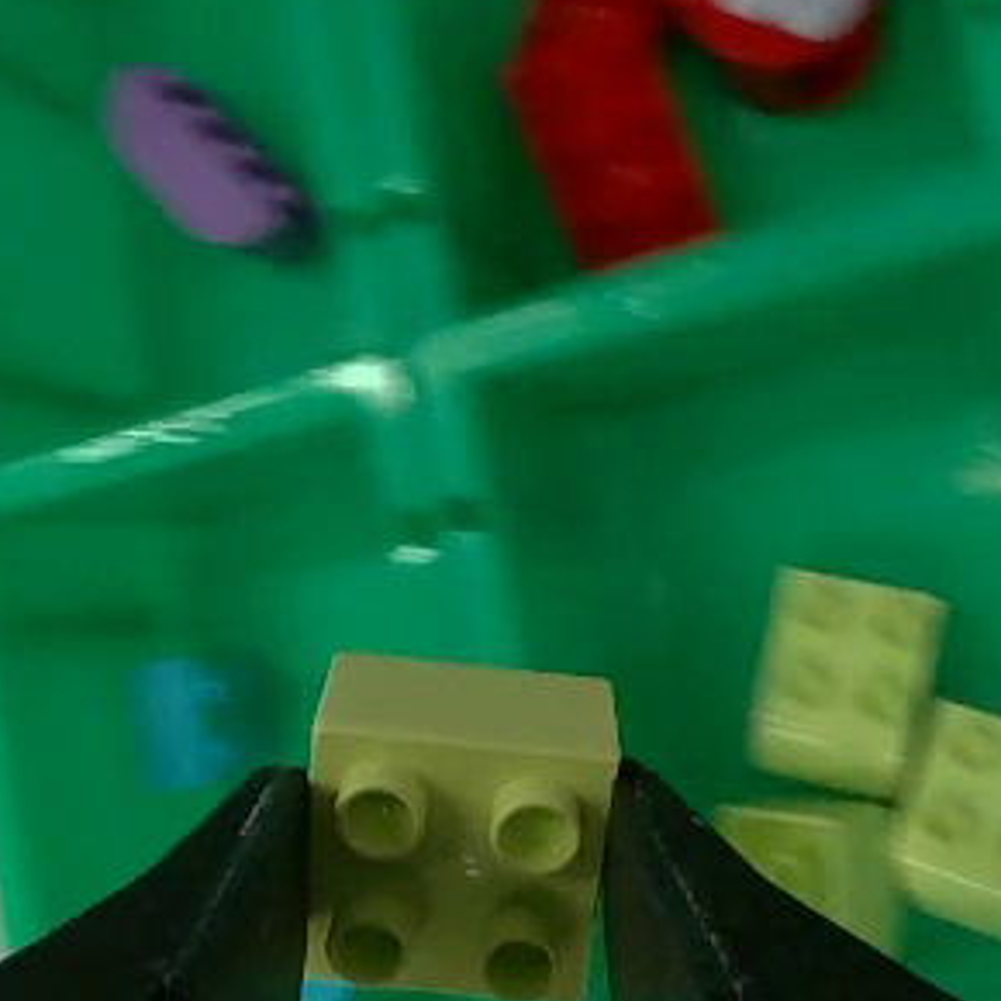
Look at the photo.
(1) Told to pick the object farther right in the photo, which should the robot choose: the yellow-green brick at pixel (460, 823) or the matching bricks?
Solution: the matching bricks
(2) Which side of the frame should the arm head for if it wants to touch the matching bricks: left or right?
Solution: right
(3) Which direction should the matching bricks be pushed, away from the camera or toward the camera, so it ends up the same distance from the lens as the yellow-green brick at pixel (460, 823)?
Solution: toward the camera
